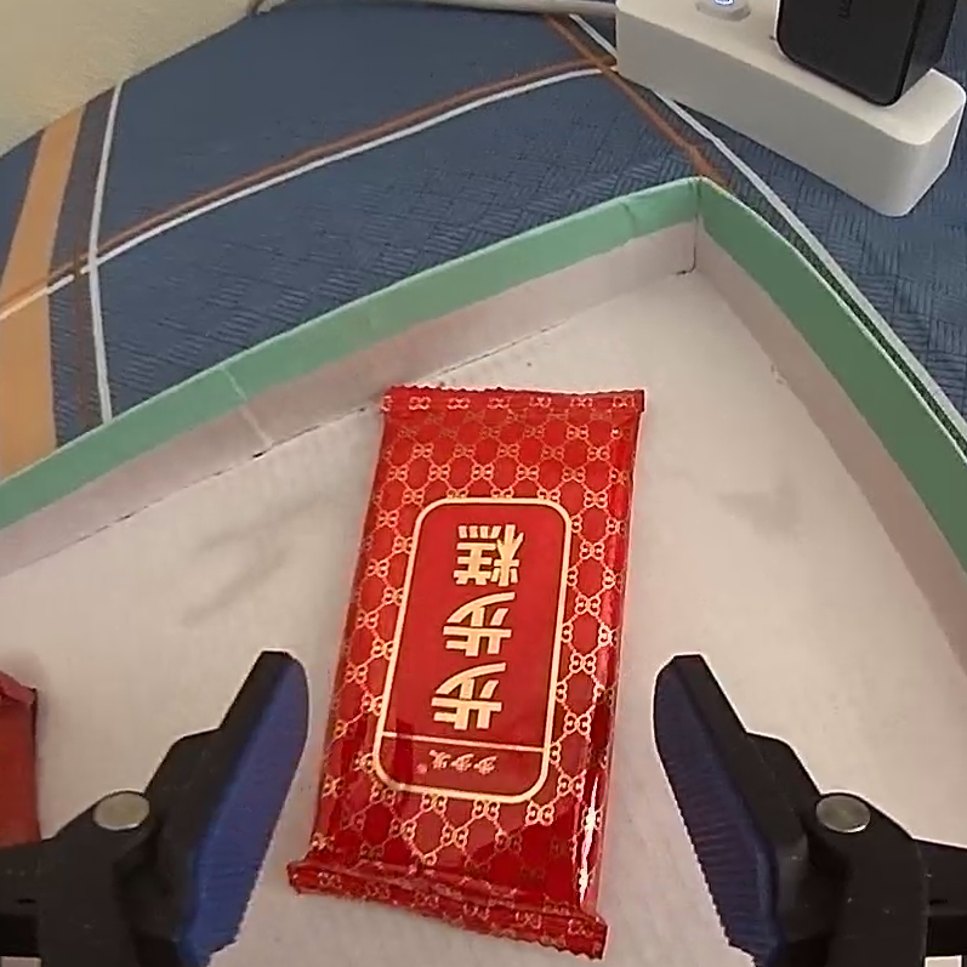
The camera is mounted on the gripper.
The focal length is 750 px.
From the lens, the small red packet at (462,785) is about 126 mm away.
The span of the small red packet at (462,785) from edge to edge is 54 mm.
